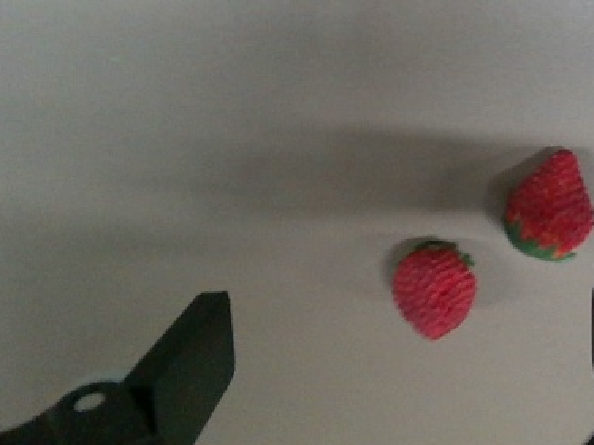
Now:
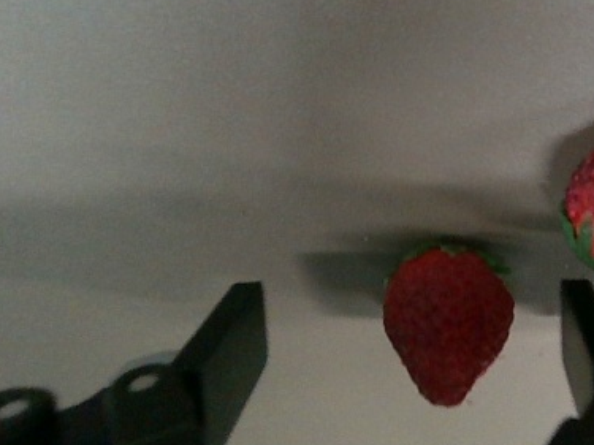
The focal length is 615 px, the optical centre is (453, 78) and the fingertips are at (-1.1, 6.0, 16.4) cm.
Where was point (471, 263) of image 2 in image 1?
[448, 254]
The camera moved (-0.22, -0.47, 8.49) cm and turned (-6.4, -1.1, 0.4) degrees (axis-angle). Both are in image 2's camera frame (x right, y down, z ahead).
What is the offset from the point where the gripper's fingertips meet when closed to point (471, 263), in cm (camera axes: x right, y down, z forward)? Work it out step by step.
In image 1: (448, 254)
Lens distortion: small
Without the rotation = (448, 254) rotated by (6.4, 1.1, -0.4) degrees = (461, 182)
Disparity in y = 182 − 263 = -81 px
Pixels from centre = 182 − 78 = 104 px
Depth = (focal length × move down − pixels from centre × move ahead) ÷ disparity = (615 × (-0.47) − 104 × 8.49) ÷ (-81) = (-289.05 − 882.96) ÷ (-81) = -1172.01 ÷ (-81) = 14.5 cm
Right of the camera = (x − centre x) × depth ÷ focal length = (471 − 453) × 14.5 ÷ 615 = 0.4 cm
Down from the camera = (y − centre y) × depth ÷ focal length = (263 − 78) × 14.5 ÷ 615 = 4.4 cm
Offset = (right, down, depth) − fingertips = (0.4, 4.4, 14.5) − (-1.1, 6.0, 16.4) = (1.5, -1.6, -1.9) cm
Between the fingers? no
